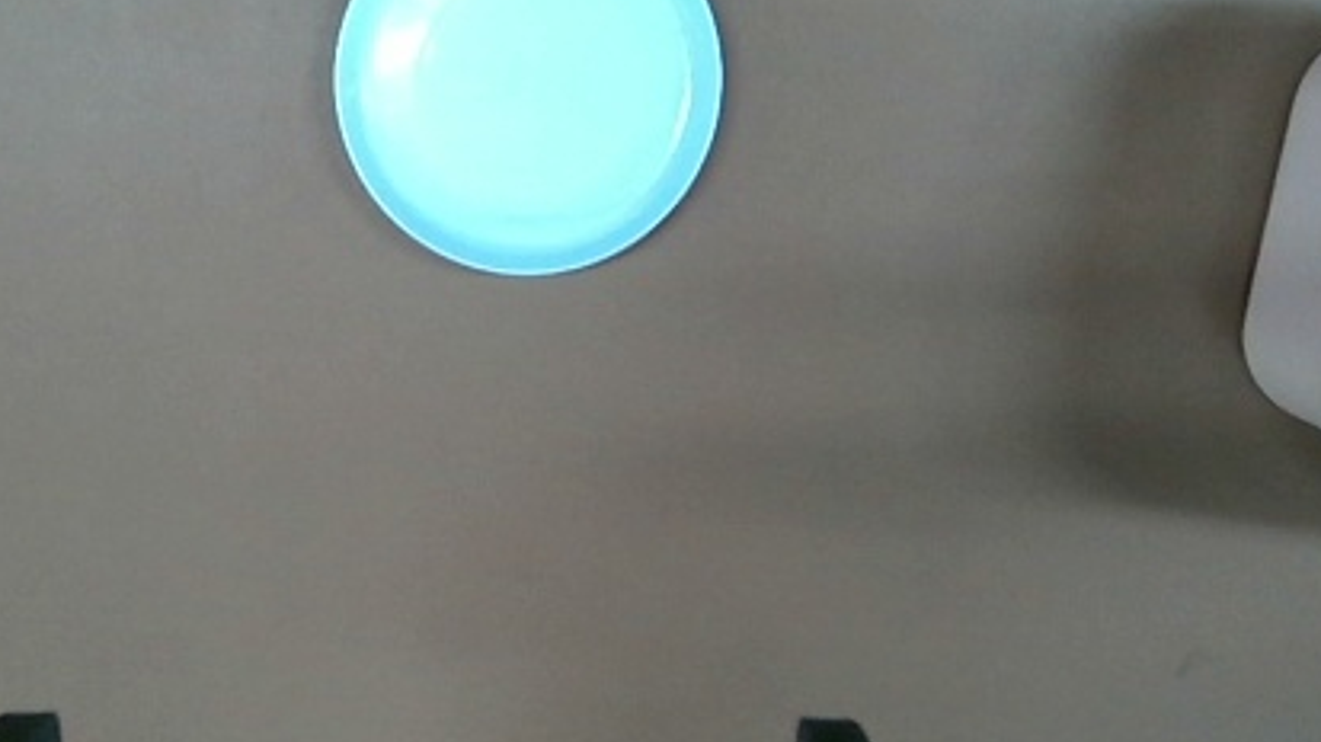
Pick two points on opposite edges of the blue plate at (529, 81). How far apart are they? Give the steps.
Real size: about 18.4 cm
Edge pixels: (337, 78), (721, 78)
Size in pixels = 721 - 337 = 384 px
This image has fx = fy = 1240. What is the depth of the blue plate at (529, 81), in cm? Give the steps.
Distance from the camera = focal length * real size / size in pixels = 1240 * 18.4 / 384 = 59.4 cm
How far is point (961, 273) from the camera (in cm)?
61.9
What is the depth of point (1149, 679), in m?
0.649
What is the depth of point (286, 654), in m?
0.656
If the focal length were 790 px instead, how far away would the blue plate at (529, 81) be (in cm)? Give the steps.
Distance from the camera = focal length * real size / size in pixels = 790 * 18.4 / 384 = 37.9 cm
